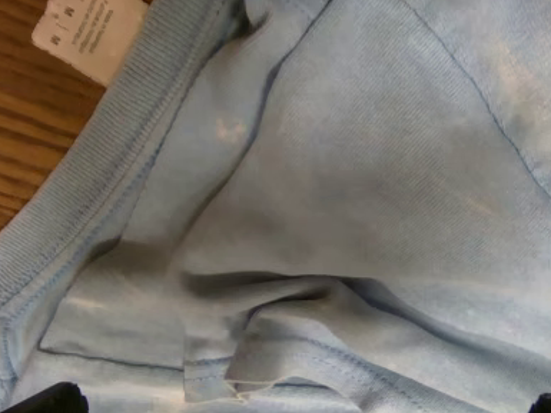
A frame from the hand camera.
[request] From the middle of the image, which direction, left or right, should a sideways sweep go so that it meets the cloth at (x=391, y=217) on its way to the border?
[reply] right
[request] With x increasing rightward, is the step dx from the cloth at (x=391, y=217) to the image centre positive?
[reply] no
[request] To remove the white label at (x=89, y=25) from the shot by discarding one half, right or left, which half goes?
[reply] left
